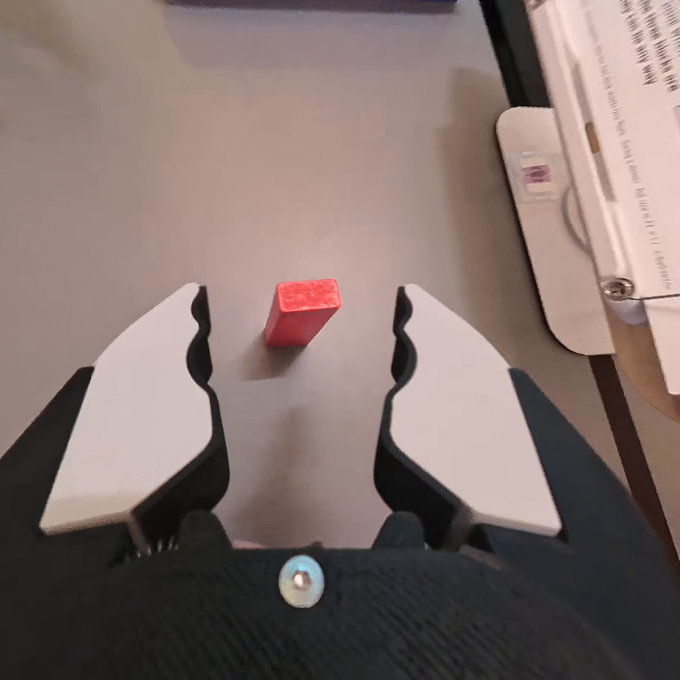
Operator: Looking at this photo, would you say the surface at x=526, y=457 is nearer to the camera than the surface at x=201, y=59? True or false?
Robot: True.
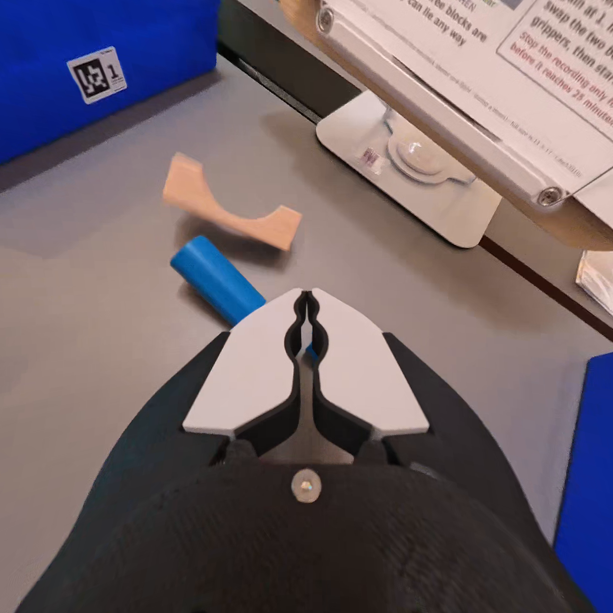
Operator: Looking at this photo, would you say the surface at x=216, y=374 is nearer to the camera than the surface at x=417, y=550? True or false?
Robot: False.
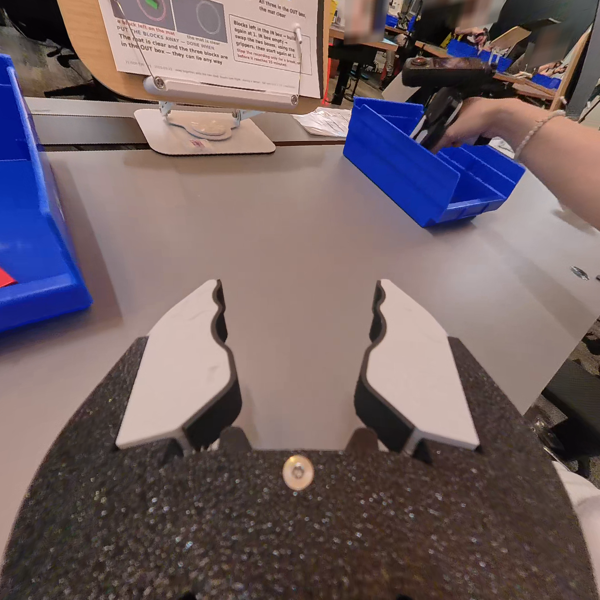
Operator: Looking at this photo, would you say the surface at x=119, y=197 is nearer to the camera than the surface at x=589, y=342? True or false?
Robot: True.
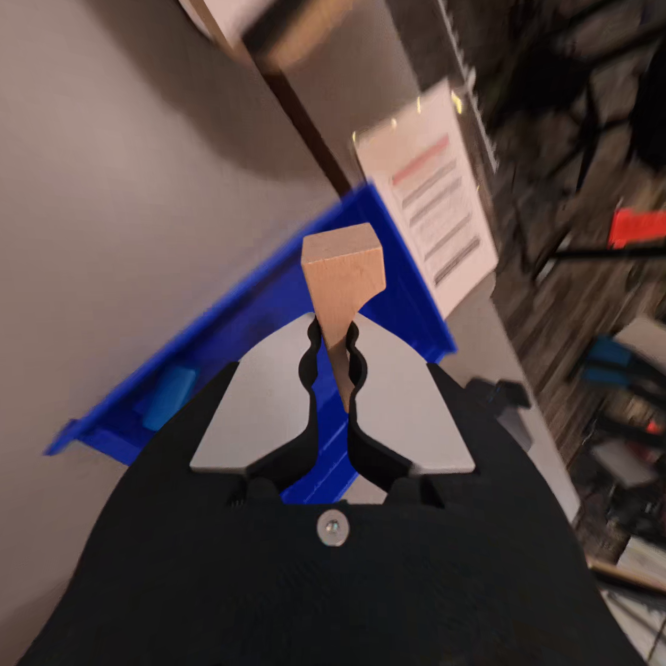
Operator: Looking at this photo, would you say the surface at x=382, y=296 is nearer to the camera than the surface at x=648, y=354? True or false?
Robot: True.
